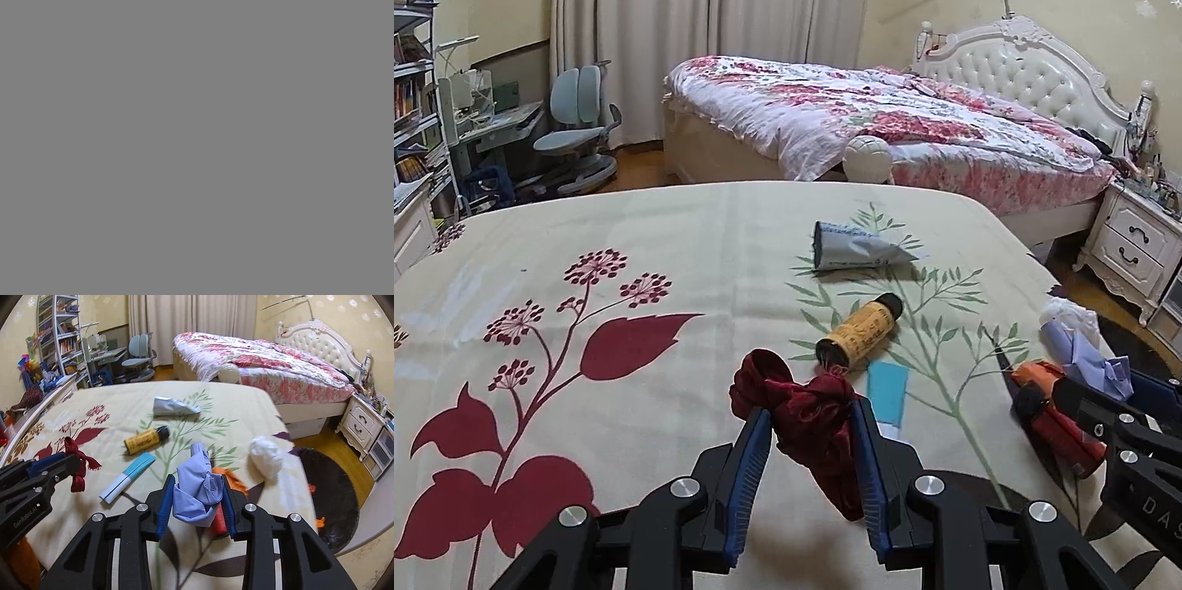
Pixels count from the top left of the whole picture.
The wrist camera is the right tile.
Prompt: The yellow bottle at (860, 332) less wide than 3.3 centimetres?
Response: Yes

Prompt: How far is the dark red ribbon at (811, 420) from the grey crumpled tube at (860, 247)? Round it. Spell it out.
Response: Twenty centimetres

